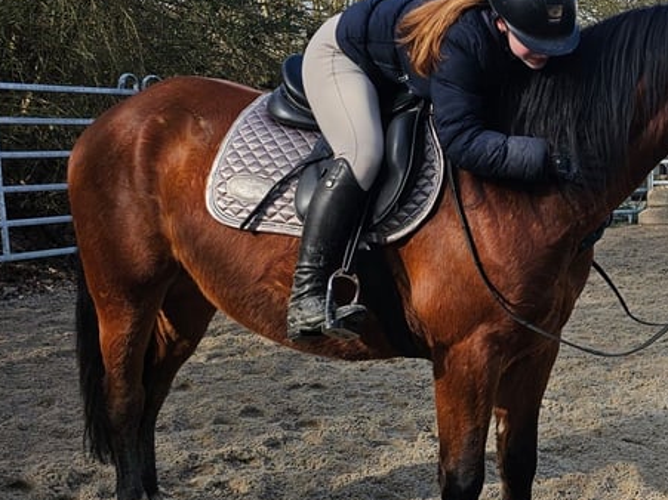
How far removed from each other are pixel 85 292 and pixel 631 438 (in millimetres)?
2526

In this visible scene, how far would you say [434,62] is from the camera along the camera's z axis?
243 cm

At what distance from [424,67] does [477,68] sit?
181mm

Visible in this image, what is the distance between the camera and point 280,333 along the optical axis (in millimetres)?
2884

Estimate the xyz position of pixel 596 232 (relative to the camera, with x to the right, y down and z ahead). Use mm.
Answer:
(771, -50, 2453)

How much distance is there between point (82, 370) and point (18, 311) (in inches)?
150

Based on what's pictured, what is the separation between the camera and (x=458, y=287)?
2.43 m

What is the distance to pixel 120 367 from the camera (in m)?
3.21

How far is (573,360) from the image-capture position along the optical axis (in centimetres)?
533

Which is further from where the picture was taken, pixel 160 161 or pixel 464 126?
pixel 160 161

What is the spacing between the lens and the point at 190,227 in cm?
298

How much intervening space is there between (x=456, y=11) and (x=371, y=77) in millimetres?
352

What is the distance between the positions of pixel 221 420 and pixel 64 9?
18.7 ft

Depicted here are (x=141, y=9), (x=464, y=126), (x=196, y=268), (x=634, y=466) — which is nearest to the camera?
(x=464, y=126)

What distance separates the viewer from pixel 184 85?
10.8 feet

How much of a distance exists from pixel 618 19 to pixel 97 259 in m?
2.00

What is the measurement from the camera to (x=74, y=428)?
14.1 feet

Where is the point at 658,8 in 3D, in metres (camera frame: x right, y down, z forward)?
(0.94, -0.71, 2.40)

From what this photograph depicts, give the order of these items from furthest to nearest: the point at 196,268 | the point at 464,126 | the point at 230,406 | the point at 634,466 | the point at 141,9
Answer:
the point at 141,9
the point at 230,406
the point at 634,466
the point at 196,268
the point at 464,126

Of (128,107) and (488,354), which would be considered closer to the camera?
(488,354)

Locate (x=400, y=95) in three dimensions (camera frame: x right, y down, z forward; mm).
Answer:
(206, -476, 2612)

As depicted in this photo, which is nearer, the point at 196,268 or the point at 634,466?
the point at 196,268

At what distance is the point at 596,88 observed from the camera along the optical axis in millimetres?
2369
